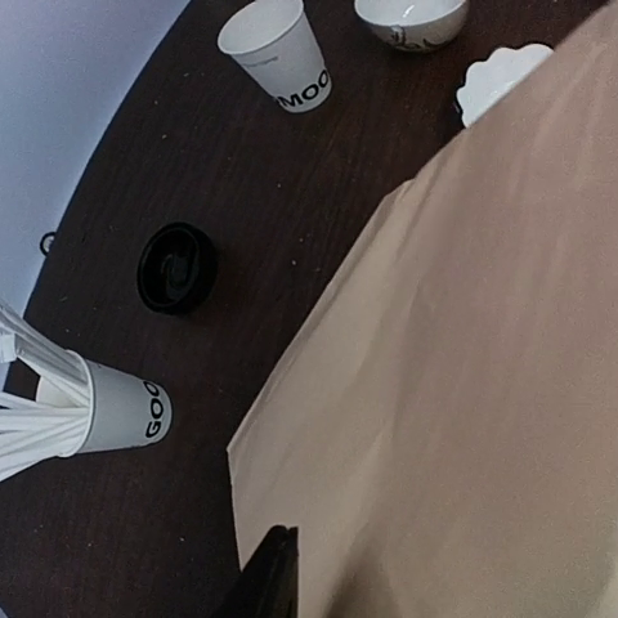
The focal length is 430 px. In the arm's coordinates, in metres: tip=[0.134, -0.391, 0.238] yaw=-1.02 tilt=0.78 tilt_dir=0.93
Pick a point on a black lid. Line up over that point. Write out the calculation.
Black lid: pixel (179, 263)
Going straight down, the gripper lands at: (448, 479)
Gap right in the picture ≈ -0.245 m
Gap up in the picture ≈ 0.196 m
Picture right, in the arm's axes = (cos(yaw), sin(yaw)) = (cos(-1.02), sin(-1.02)) = (0.523, -0.852)
Picture up, in the arm's axes = (-sin(yaw), cos(yaw)) = (0.852, 0.523)
Move = gap right × picture right + gap up × picture up = -0.245 × (0.523, -0.852) + 0.196 × (0.852, 0.523) = (0.039, 0.311) m
New position = tip + move = (0.134, -0.391) + (0.039, 0.311) = (0.173, -0.080) m
Distance to move = √(0.039² + 0.311²) = 0.313 m
Lined up already (within 0.02 m)? 0.313 ≥ 0.02, so no
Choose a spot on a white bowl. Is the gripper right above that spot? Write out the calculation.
White bowl: pixel (408, 25)
Going straight down, the gripper lands at: (448, 479)
Gap right in the picture ≈ 0.009 m (measured parallel to the ground, though from here the point appears left of the landing spot)
Gap up in the picture ≈ 0.378 m
Picture right, in the arm's axes = (cos(yaw), sin(yaw)) = (cos(-1.02), sin(-1.02)) = (0.523, -0.852)
Picture up, in the arm's axes = (-sin(yaw), cos(yaw)) = (0.852, 0.523)
Move = gap right × picture right + gap up × picture up = 0.009 × (0.523, -0.852) + 0.378 × (0.852, 0.523) = (0.327, 0.190) m
New position = tip + move = (0.134, -0.391) + (0.327, 0.190) = (0.461, -0.201) m
Distance to move = √(0.327² + 0.190²) = 0.378 m
Lined up (within 0.02 m)? 0.378 ≥ 0.02, so no
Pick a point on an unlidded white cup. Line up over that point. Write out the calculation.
Unlidded white cup: pixel (268, 37)
Going straight down, the gripper lands at: (448, 479)
Gap right in the picture ≈ -0.112 m
Gap up in the picture ≈ 0.366 m
Picture right, in the arm's axes = (cos(yaw), sin(yaw)) = (cos(-1.02), sin(-1.02)) = (0.523, -0.852)
Picture up, in the arm's axes = (-sin(yaw), cos(yaw)) = (0.852, 0.523)
Move = gap right × picture right + gap up × picture up = -0.112 × (0.523, -0.852) + 0.366 × (0.852, 0.523) = (0.253, 0.287) m
New position = tip + move = (0.134, -0.391) + (0.253, 0.287) = (0.387, -0.104) m
Distance to move = √(0.253² + 0.287²) = 0.383 m
Lined up already (within 0.02 m)? 0.383 ≥ 0.02, so no
